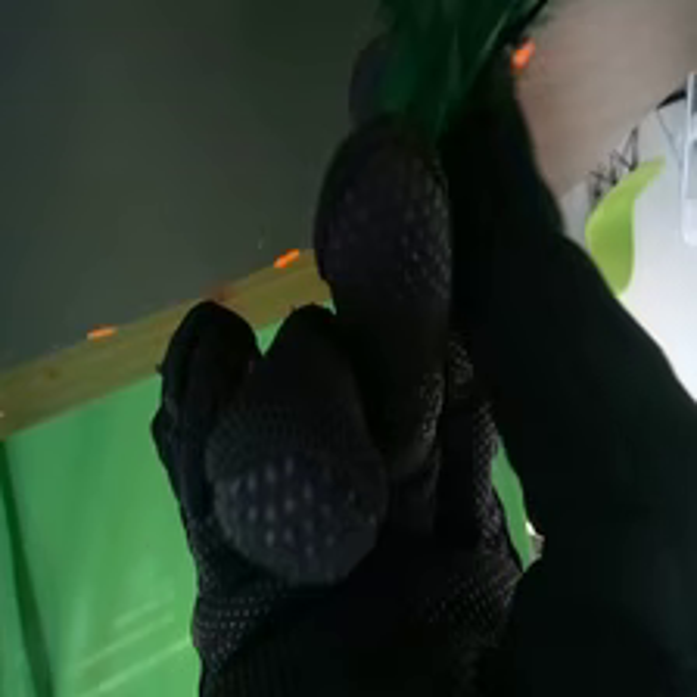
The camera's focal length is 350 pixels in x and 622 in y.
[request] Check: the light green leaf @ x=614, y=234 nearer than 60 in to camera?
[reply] No.
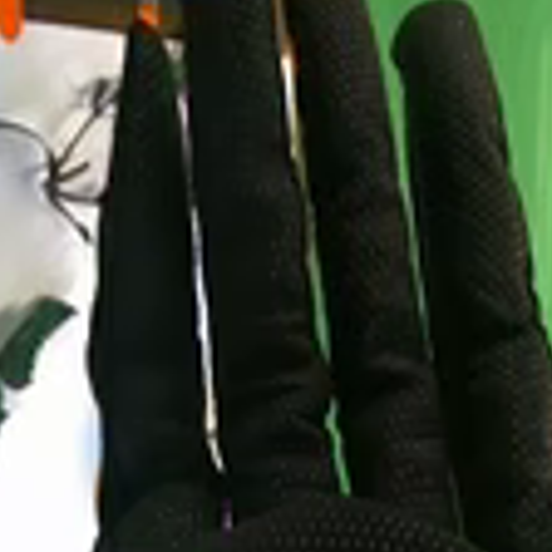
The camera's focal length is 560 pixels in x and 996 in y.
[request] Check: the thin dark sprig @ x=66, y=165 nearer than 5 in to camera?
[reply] No.
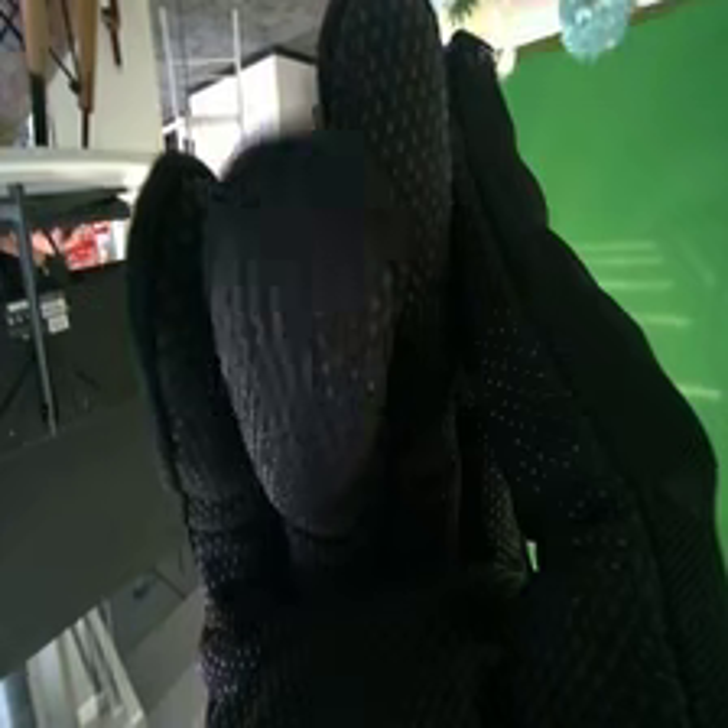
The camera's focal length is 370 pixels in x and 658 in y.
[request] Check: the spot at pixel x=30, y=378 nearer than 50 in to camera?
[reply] Yes.
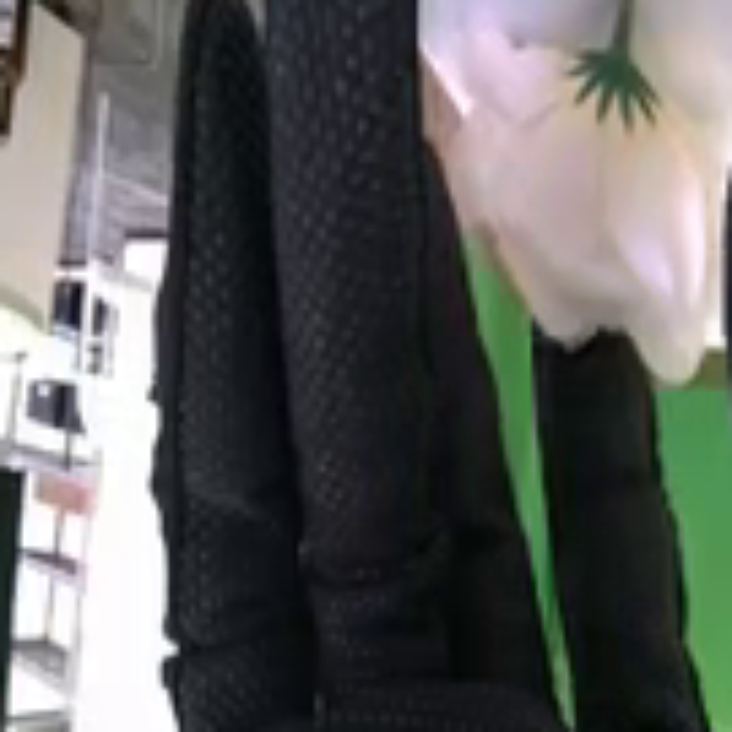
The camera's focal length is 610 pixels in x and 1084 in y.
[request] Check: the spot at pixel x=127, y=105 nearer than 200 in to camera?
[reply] Yes.
